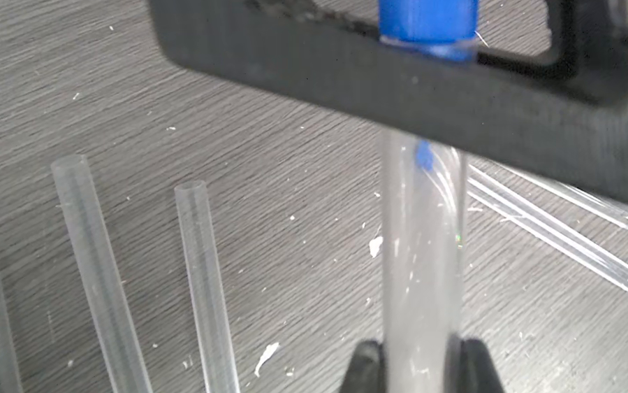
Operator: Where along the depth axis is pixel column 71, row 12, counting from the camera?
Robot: roughly 29.8 cm
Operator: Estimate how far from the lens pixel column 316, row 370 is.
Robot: roughly 26.5 cm
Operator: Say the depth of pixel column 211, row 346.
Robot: roughly 26.5 cm
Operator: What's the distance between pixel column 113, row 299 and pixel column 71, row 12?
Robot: roughly 15.8 cm
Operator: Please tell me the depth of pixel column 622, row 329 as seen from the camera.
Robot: roughly 27.3 cm
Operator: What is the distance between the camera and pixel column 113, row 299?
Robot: roughly 26.9 cm
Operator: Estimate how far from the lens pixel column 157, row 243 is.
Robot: roughly 27.5 cm
